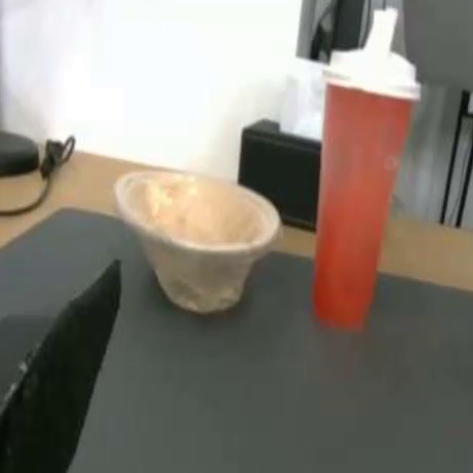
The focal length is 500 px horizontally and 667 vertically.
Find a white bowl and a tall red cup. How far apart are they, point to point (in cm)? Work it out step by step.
White bowl: at (176, 213), depth ~ 55.0 cm
Tall red cup: at (371, 93), depth ~ 40.8 cm
Offset across the image ~ 19.5 cm
Depth offset = 55.0 - 40.8 = 14.2 cm
Distance = sqrt(offset across the image**2 + depth offset**2) = sqrt(19.5**2 + 14.2**2) = 24.1 cm
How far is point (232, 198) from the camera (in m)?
0.544
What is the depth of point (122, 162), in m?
0.881
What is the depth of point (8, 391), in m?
0.086
